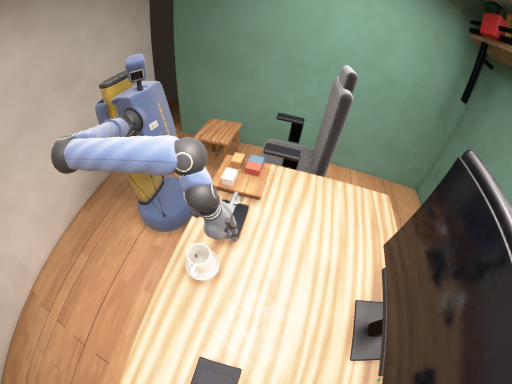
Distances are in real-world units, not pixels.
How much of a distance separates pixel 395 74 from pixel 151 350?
2716 mm

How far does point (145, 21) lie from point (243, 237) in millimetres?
2805

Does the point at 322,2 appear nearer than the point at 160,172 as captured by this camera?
No

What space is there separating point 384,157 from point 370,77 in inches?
41.48

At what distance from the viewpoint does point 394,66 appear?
1.46 meters

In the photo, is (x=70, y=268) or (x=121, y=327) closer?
(x=121, y=327)

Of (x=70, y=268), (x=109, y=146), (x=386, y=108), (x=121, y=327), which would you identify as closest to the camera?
(x=109, y=146)

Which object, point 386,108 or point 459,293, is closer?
point 459,293

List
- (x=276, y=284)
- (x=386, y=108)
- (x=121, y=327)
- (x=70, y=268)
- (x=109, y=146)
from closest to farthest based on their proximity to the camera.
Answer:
(x=109, y=146) < (x=276, y=284) < (x=121, y=327) < (x=70, y=268) < (x=386, y=108)

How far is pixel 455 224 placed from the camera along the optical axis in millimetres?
295

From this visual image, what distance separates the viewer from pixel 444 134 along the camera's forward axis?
1697 millimetres

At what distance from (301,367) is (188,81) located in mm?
2747

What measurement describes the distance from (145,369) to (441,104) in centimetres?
314.9

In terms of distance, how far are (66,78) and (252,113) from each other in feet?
6.86

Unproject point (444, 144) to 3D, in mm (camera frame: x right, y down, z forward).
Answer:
(2418, -609, 1778)

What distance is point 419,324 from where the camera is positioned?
0.978 ft

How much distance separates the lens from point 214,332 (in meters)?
0.59

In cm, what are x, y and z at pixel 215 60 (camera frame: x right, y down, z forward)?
(-45.0, -146.0, 191.5)

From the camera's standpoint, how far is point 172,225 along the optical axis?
5.282 ft

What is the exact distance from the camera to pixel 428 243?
1.237 feet

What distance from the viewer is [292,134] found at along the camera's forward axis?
5.473 ft

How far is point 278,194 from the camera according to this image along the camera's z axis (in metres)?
1.06

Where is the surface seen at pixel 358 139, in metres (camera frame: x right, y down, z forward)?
(1.228, -0.629, 2.183)
